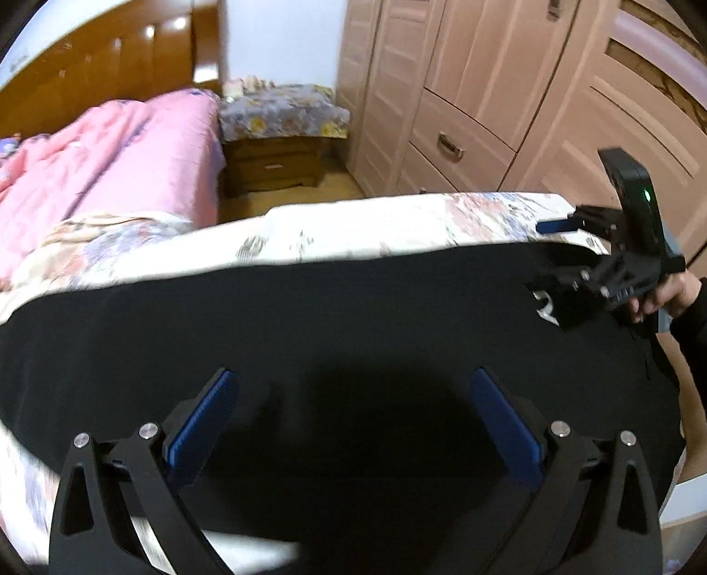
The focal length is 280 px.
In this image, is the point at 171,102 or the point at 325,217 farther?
the point at 171,102

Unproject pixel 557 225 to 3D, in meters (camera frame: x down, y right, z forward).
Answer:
(-0.074, 0.238, 0.262)

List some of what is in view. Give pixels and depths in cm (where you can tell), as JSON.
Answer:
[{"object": "wooden headboard", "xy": [105, 49]}, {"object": "nightstand", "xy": [275, 164], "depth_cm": 114.2}, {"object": "floral bedsheet", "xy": [403, 219], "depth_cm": 30.2}, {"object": "small white logo", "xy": [547, 311], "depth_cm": 23.4}, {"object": "pink quilt", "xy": [128, 150]}]

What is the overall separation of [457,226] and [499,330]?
0.471 feet

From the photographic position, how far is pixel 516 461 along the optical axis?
0.07 m

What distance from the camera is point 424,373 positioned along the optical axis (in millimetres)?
186

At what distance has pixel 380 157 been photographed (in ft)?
3.36

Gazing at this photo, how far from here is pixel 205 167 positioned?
71.2 centimetres

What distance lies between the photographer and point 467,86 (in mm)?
527

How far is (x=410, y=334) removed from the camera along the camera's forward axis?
20.5 centimetres

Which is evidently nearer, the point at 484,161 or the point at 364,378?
the point at 364,378

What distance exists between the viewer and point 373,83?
0.89 metres

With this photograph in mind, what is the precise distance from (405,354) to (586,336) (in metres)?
0.21

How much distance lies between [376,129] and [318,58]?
65.5 centimetres

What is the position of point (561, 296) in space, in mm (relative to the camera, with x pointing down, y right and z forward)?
(9, 222, 244)

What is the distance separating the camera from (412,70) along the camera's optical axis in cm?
67.7

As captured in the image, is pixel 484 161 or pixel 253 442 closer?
pixel 253 442

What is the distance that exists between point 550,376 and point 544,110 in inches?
19.89
